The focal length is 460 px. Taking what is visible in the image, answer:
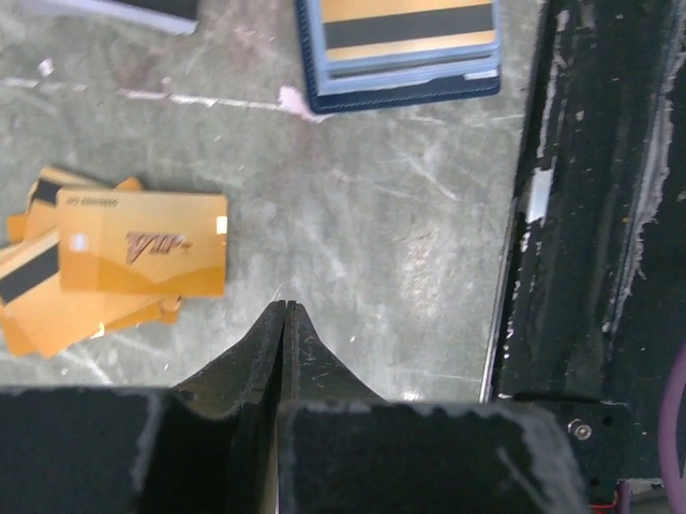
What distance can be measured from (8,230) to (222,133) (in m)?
0.128

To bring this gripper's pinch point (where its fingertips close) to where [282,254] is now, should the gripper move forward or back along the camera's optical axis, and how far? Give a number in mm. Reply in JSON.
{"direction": "forward", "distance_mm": 108}

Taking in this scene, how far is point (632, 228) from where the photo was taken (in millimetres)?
275

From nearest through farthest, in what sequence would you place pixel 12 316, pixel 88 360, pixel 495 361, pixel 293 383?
pixel 293 383 → pixel 12 316 → pixel 88 360 → pixel 495 361

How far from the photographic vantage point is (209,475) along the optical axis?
1.85 inches

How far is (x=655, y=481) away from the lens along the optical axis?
303mm

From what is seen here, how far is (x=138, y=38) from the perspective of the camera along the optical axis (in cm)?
22.9

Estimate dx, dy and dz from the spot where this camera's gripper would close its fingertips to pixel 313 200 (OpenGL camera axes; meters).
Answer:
(0.001, 0.049, -0.105)

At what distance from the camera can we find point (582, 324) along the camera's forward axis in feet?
0.931

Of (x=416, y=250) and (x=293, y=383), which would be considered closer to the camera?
(x=293, y=383)

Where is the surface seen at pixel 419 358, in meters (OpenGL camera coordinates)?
(0.044, -0.060, -0.276)

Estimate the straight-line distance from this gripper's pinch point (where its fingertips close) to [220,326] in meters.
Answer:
0.123

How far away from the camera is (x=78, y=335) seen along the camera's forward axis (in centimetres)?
23.5

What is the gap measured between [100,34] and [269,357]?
21.7cm

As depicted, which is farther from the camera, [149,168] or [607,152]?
[607,152]

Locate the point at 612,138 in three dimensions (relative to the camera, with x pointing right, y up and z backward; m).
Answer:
(0.150, 0.066, -0.269)

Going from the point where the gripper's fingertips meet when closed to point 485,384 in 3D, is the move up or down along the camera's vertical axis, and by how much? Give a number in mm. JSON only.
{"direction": "down", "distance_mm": 59}

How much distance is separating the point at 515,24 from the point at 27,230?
0.920ft

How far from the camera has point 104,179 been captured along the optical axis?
0.778 feet

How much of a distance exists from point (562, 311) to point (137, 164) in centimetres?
25.4

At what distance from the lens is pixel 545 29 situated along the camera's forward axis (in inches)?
10.06

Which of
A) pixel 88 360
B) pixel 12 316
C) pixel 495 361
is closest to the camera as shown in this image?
pixel 12 316

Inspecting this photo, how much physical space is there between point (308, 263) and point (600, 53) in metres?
0.196

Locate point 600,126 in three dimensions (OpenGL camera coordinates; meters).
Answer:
(0.142, 0.072, -0.267)

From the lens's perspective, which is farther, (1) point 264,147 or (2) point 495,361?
(2) point 495,361

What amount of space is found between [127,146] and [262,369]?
0.195 m

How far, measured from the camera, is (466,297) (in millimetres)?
274
